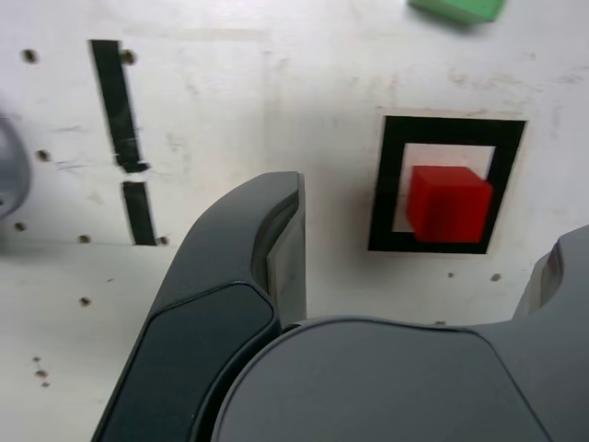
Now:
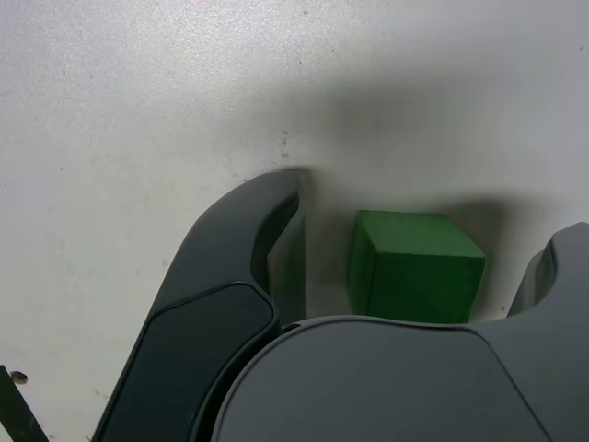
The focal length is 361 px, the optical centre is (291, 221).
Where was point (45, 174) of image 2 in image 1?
out of view
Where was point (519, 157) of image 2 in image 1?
out of view
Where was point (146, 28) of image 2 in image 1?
out of view
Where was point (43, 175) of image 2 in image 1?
out of view
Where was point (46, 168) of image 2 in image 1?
out of view
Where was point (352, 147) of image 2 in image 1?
out of view
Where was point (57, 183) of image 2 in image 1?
out of view
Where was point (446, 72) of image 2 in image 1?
out of view
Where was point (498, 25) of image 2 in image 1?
out of view
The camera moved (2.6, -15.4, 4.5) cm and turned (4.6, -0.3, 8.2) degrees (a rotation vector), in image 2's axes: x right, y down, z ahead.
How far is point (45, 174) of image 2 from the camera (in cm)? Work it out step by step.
Same point in image 1: out of view, so can't triangulate
Depth by eye ≈ 14.9 cm
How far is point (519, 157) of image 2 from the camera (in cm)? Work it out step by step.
Same point in image 1: out of view, so can't triangulate
Depth by eye ≈ 14.7 cm
